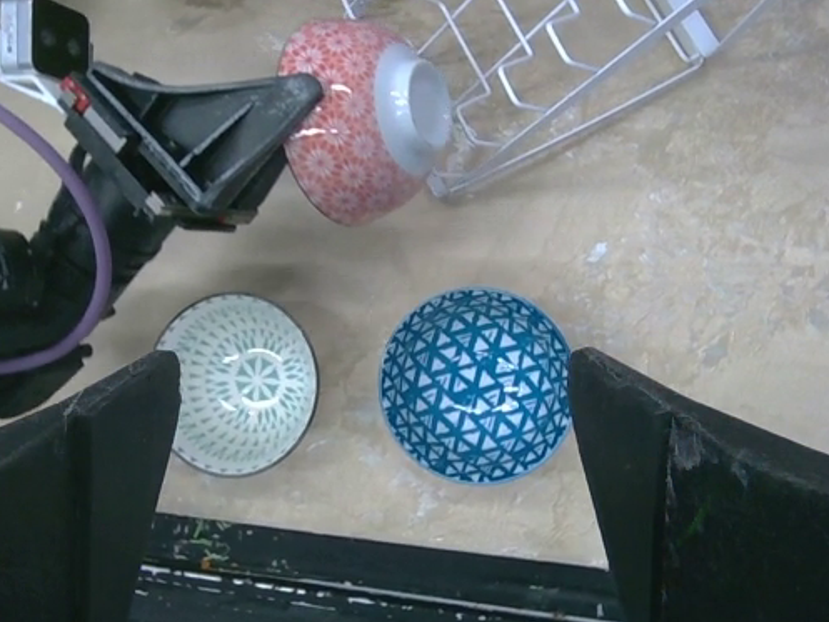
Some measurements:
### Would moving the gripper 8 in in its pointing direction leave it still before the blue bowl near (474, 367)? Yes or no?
No.

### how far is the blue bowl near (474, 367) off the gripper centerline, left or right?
Right: 66 mm.

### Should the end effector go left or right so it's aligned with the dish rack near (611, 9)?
Right.

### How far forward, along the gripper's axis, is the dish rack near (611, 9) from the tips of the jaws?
348 mm.

